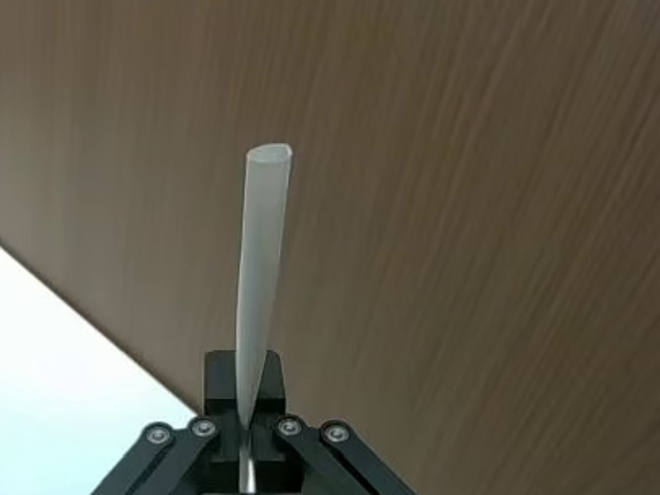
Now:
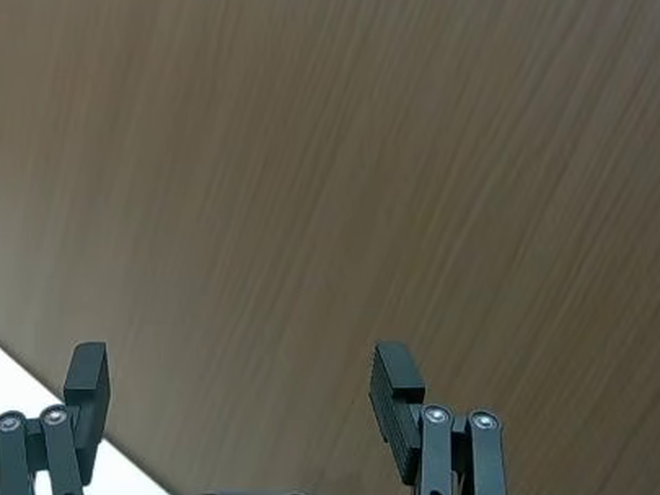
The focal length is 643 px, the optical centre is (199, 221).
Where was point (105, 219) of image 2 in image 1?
[104, 132]
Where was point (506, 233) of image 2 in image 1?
[536, 103]
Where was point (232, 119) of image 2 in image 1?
[212, 1]
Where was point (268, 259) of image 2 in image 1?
hidden
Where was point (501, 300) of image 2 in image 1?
[534, 189]
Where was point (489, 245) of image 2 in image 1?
[516, 120]
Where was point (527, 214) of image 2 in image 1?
[562, 75]
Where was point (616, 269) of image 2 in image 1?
out of view
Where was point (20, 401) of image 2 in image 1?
[49, 327]
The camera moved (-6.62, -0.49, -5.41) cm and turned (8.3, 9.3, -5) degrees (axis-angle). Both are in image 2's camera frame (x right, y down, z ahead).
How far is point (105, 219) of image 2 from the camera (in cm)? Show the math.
Same point in image 1: (104, 132)
Lens distortion: small
Corrected for the turn = (104, 132) rotated by (-8.3, -9.3, 5) degrees = (0, 211)
Shift in x = 0 − 105 = -105 px
Pixels from centre = 0 − 199 = -199 px
Depth = (focal length × move right − pixels from centre × move ahead) / shift = (643 × (-6.62) − (-199) × (-5.41)) / (-105) = (-4256.66 − 1076.59) / (-105) = -5333.25 / (-105) = 50.8 cm
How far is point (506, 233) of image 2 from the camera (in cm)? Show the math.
Same point in image 1: (536, 103)
Lens distortion: small
Corrected for the turn = (536, 103) rotated by (-8.3, -9.3, 5) degrees = (413, 225)
Shift in x = 413 − 506 = -93 px
Pixels from centre = 413 − 199 = 214 px
Depth = (focal length × move right − pixels from centre × move ahead) / shift = (643 × (-6.62) − 214 × (-5.41)) / (-93) = (-4256.66 − (-1157.74)) / (-93) = -3098.92 / (-93) = 33.3 cm
